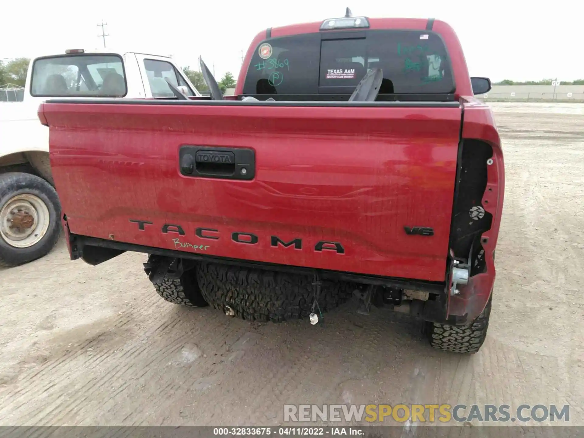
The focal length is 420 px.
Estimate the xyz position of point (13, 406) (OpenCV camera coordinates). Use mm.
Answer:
(-1693, 1142, 2539)

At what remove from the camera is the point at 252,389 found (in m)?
2.71

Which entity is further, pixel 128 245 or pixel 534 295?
pixel 534 295

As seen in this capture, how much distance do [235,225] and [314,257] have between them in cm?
45

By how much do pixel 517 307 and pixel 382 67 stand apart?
7.85 feet

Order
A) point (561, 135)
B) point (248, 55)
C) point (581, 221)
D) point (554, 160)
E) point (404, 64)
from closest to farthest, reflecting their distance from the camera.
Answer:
point (404, 64) → point (248, 55) → point (581, 221) → point (554, 160) → point (561, 135)

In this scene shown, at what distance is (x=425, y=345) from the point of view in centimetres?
315

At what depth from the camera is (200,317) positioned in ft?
11.7

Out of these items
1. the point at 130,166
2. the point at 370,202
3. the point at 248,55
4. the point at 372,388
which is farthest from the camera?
the point at 248,55

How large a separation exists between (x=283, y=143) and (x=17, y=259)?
13.4 ft

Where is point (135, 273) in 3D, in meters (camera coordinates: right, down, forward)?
(-1.66, 0.58, 4.43)

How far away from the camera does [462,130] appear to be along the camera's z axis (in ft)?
5.77

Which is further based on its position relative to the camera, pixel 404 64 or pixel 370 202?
pixel 404 64

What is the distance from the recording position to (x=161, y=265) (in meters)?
2.76

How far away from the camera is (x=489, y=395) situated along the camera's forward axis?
264 cm

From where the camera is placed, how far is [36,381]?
275 cm

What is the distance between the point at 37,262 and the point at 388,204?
4.45 metres

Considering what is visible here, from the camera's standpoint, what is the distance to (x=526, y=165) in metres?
9.65

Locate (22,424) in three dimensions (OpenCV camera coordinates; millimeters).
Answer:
(-1558, 1186, 2410)

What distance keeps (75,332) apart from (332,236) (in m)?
2.43

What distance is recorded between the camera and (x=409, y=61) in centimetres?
343

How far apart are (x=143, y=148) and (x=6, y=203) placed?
3273 mm

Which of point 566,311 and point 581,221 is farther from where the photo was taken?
point 581,221
